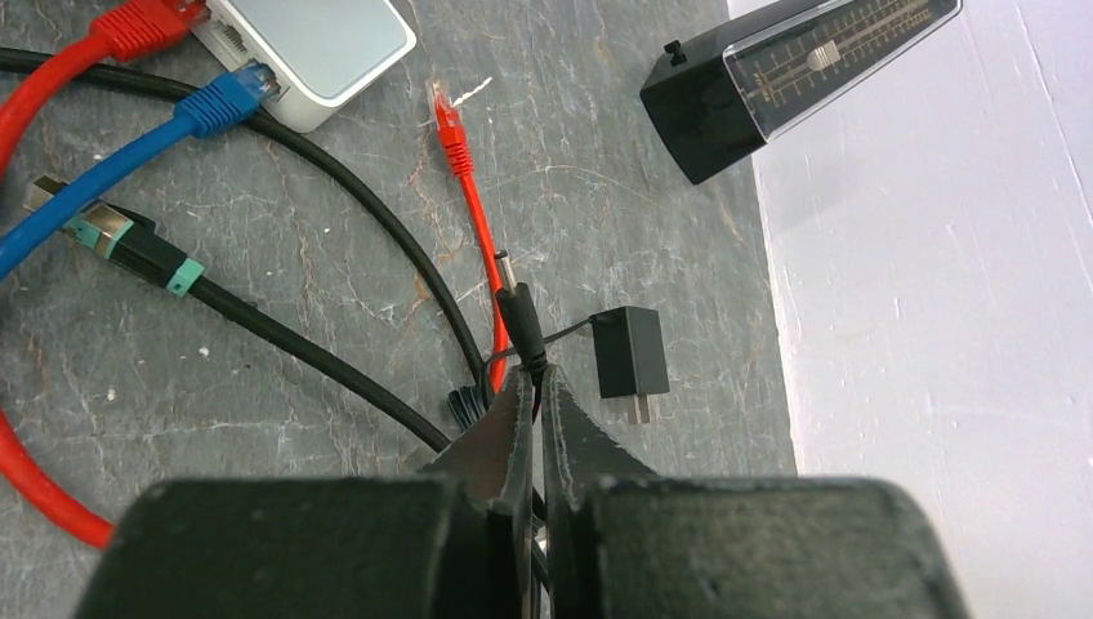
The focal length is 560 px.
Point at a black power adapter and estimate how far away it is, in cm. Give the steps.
Location: (632, 355)
Opposite edges: (621, 307), (636, 394)
Size in pixels = √((636 − 621)² + (394 − 307)²) = 88 px
Real size ≈ 4.8 cm
Depth = focal length × real size / size in pixels = 560 × 4.8 / 88 = 30.5 cm
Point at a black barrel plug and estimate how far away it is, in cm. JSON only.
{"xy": [518, 310], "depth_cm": 13.5}
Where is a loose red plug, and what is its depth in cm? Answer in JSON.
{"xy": [446, 116], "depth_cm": 25.8}
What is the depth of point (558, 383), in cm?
12.5
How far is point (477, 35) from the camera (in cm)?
30.4
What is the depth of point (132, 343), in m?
0.158
